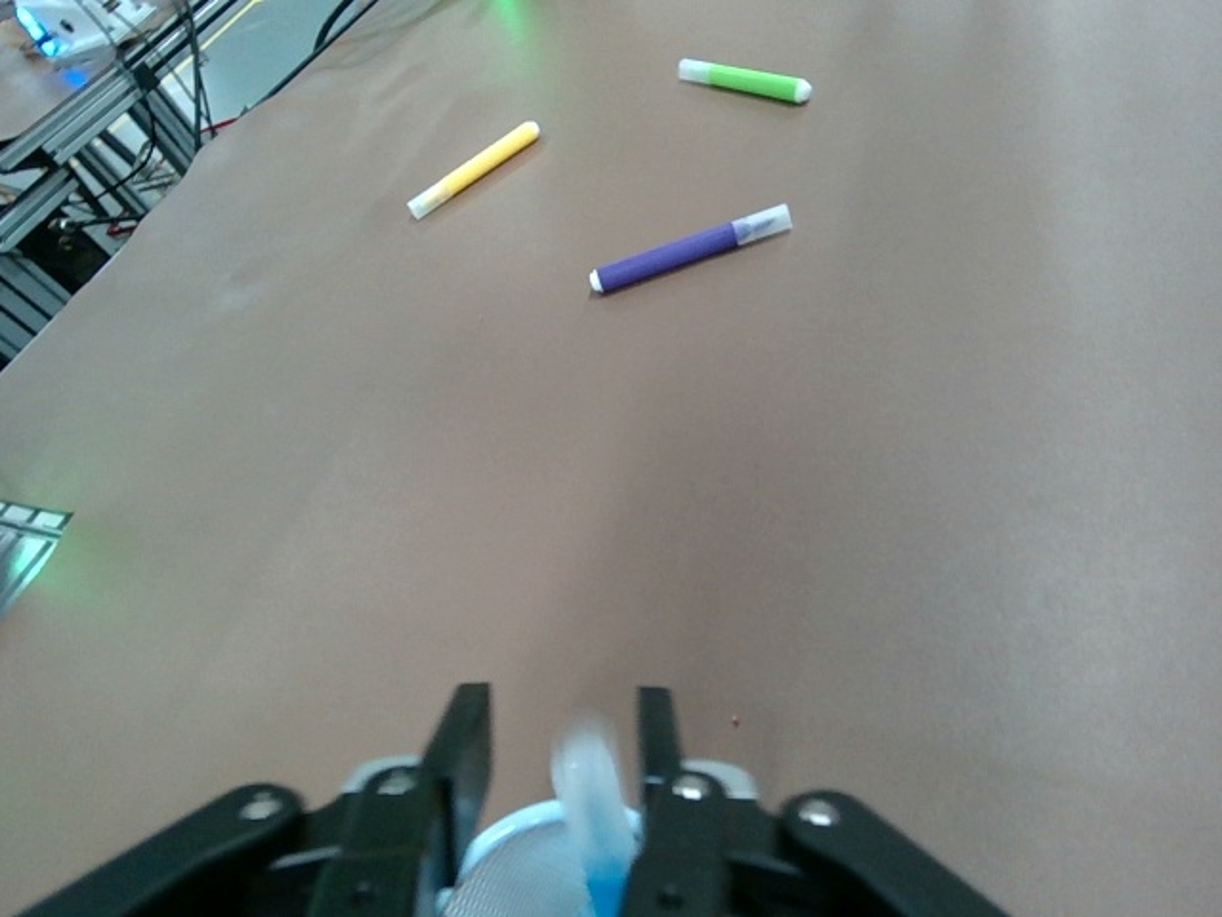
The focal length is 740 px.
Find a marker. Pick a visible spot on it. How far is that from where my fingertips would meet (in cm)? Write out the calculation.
Where the fingertips would meet: pixel (566, 730), depth ~ 16.4 cm
Marker: pixel (774, 220), depth ~ 45.9 cm
Ahead = object depth - fingertip depth = 45.9 - 16.4 = 29.5 cm
Right of the fingertips ~ 10.9 cm
Down from the fingertips ~ -21.0 cm
Total distance = sqrt(ahead**2 + right**2 + down**2) = sqrt(29.5**2 + 10.9**2 + (-21.0)**2) = 37.8 cm
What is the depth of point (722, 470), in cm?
36.8
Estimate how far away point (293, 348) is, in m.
0.561
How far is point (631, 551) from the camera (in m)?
0.358
